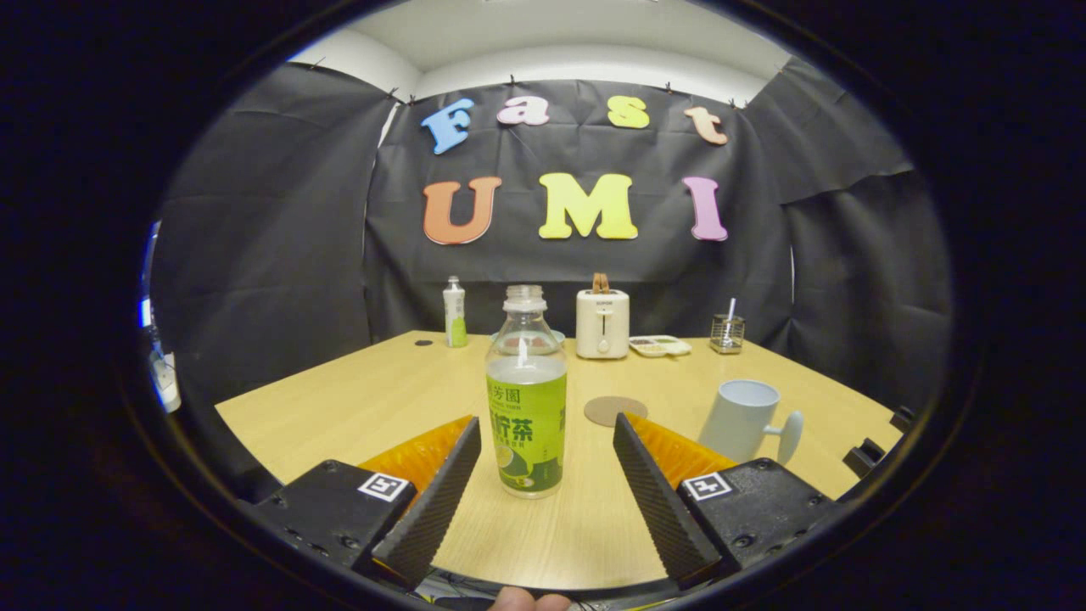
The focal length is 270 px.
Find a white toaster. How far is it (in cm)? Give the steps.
Position in the image: (601, 306)
Edge pixels: (576, 324), (629, 324)
Size in pixels = 629 - 576 = 53 px
True size ~ 12.2 cm
Distance = focal length * true size / size in pixels = 270 * 12.2 / 53 = 62.2 cm
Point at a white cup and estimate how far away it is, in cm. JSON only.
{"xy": [736, 427], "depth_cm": 18.9}
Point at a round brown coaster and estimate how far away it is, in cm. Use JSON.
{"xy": [605, 406], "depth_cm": 38.1}
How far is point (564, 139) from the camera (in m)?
0.866
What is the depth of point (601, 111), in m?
0.831
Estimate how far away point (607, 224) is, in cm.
89.6
